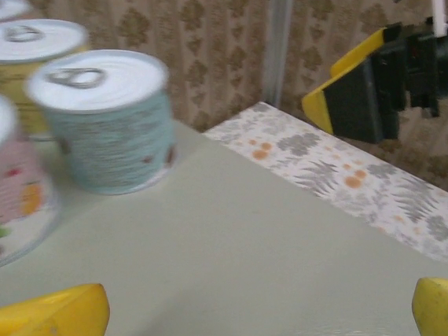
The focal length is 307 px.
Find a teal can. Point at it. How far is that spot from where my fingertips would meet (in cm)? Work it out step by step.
Where the fingertips would meet: pixel (260, 295), depth: about 9.4 cm
Teal can: pixel (110, 125), depth: about 16.2 cm
Forward = object depth - fingertip depth = 16.2 - 9.4 = 6.8 cm
Right of the fingertips: about -7.8 cm
Down from the fingertips: about -6.5 cm
Distance = sqrt(forward^2 + right^2 + down^2) = sqrt(6.8^2 + (-7.8)^2 + (-6.5)^2) = 12.2 cm
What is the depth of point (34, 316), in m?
0.071
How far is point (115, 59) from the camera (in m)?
0.198
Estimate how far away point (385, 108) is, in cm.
21.4
